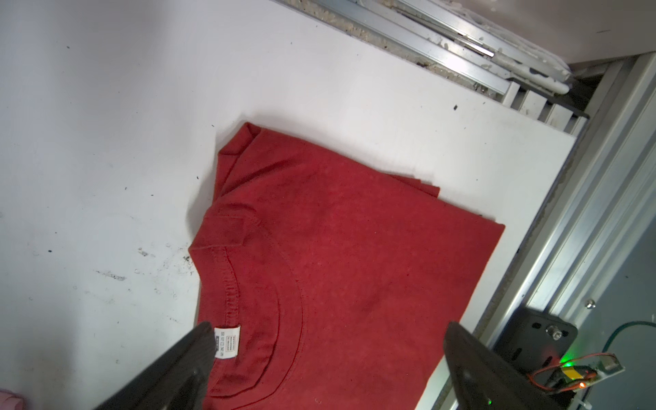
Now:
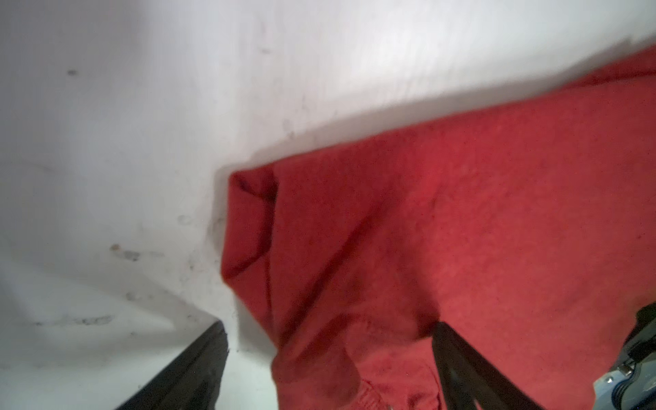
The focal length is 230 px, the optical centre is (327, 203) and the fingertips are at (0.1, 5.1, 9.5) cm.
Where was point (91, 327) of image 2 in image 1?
[115, 280]
